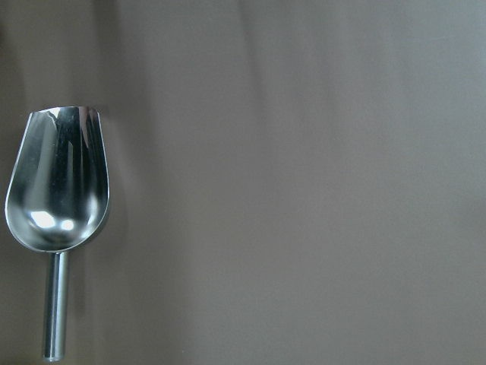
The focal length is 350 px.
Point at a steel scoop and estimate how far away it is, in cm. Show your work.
Location: (61, 191)
Opposite edges: (5, 218), (87, 239)
Span in pixels = √((87 − 5)² + (239 − 218)²) = 85 px
Physical span ≈ 8.0 cm
Distance = focal length × physical span ÷ span in pixels = 350 × 8.0 ÷ 85 = 32.9 cm
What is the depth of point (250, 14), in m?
0.367
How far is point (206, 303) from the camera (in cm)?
36.4
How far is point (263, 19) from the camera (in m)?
0.367
